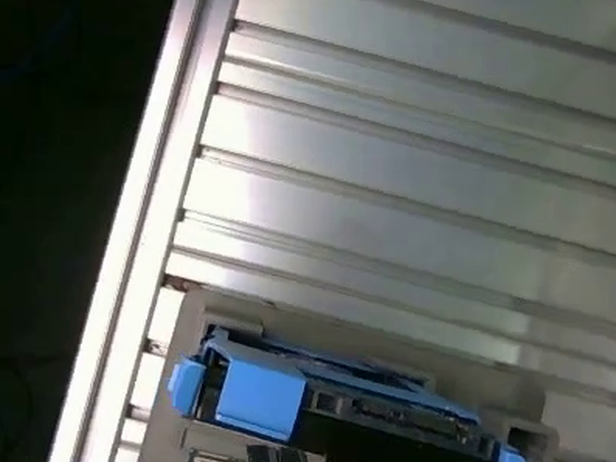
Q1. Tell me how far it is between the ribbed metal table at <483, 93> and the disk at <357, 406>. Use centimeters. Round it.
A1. Approximately 24 centimeters.

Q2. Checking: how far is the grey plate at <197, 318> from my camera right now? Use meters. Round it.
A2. Approximately 0.35 meters.

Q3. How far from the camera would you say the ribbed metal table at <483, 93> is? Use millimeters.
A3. Approximately 385 millimeters.

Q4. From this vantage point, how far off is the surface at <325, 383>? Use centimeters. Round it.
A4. Approximately 21 centimeters.

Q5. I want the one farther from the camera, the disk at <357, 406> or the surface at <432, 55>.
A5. The surface at <432, 55>.

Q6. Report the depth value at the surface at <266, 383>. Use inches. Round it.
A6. Approximately 8 inches.

